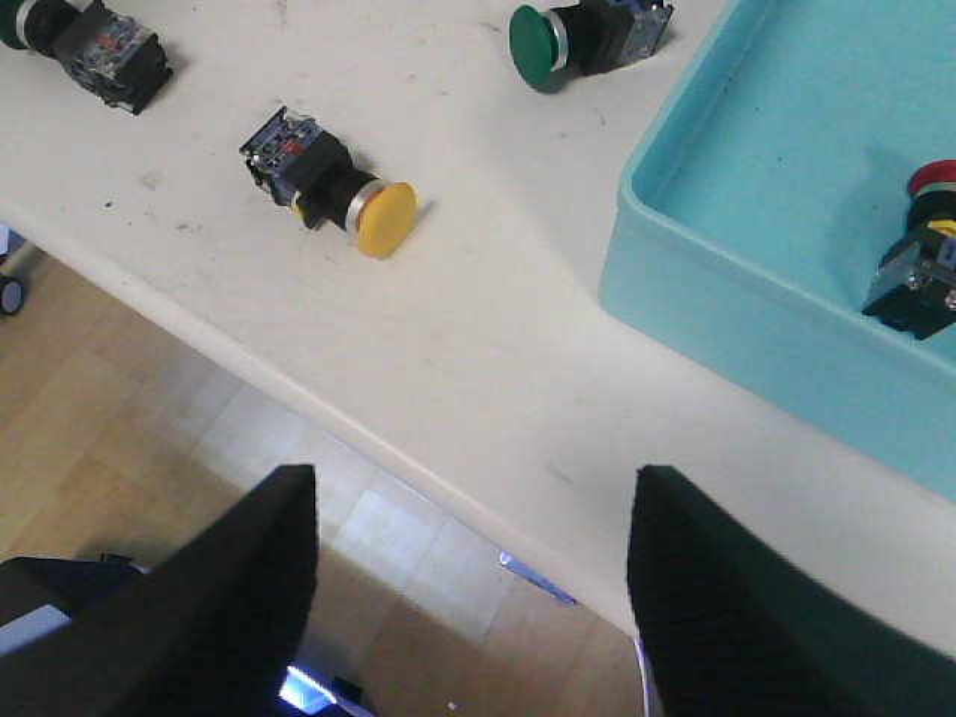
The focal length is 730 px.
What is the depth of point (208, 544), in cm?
8.7
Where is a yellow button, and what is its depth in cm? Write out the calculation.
Location: (386, 220)
Edges: (358, 248), (414, 192)
Apparent span = √((414 - 358)² + (248 - 192)²) = 79 px
Real span ≈ 3.8 cm
Distance = focal length × real span / apparent span = 730 × 3.8 / 79 = 35.1 cm
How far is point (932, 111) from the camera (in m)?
0.388
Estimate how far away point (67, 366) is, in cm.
110.2
